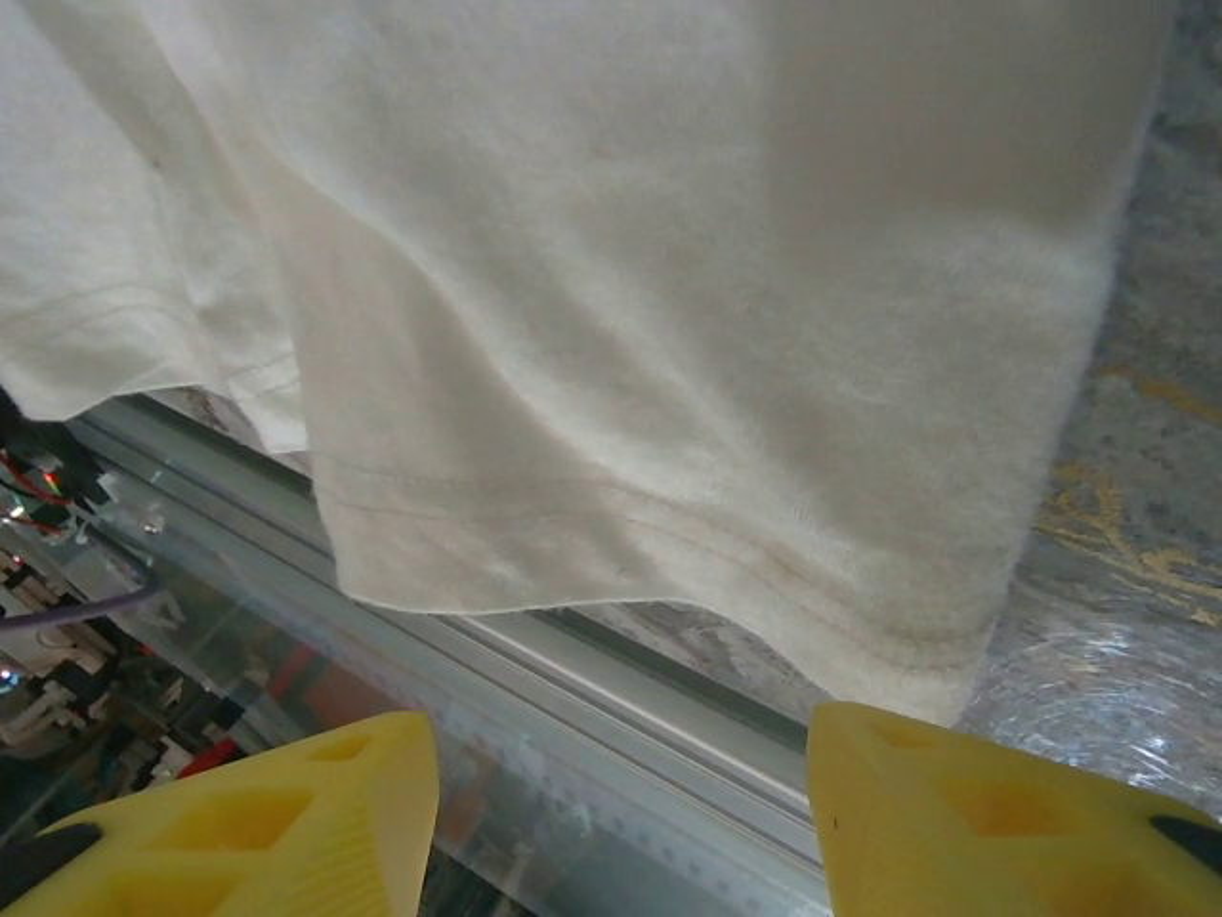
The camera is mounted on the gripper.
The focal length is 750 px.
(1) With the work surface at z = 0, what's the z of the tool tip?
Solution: The drop is 4.0cm.
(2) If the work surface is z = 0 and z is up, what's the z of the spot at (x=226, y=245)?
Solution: It's 0.0cm up.
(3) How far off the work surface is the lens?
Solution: The camera is at 7.0cm.
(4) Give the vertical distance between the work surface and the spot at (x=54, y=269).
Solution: It's 1.5cm up.
